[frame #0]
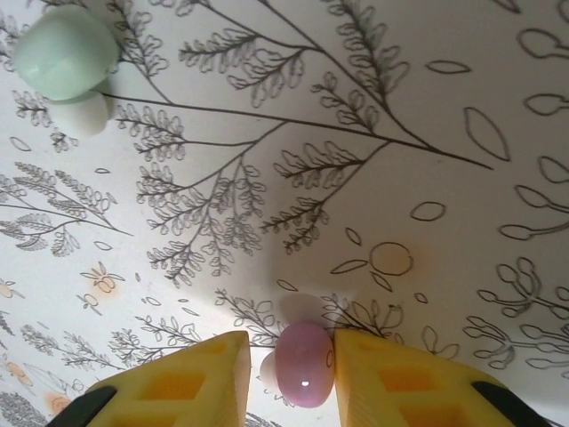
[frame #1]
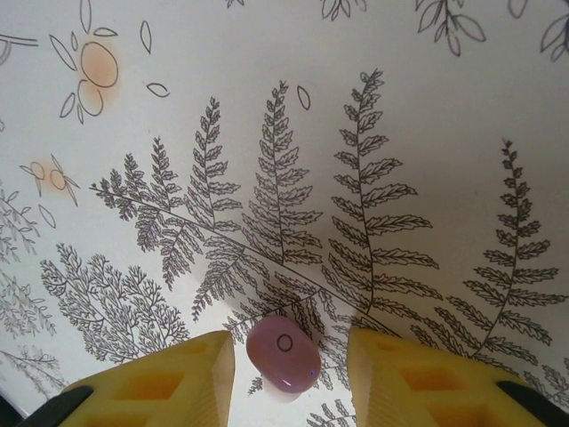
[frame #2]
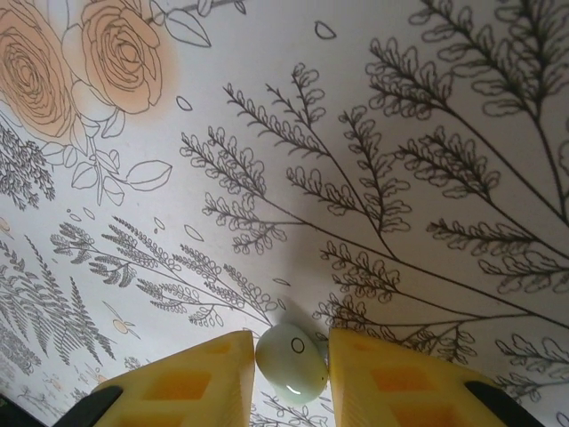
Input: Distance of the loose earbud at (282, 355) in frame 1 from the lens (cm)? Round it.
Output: 9 cm
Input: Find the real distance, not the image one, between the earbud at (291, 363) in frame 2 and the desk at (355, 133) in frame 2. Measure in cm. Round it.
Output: 6 cm
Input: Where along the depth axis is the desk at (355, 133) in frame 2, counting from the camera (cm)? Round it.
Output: 7 cm
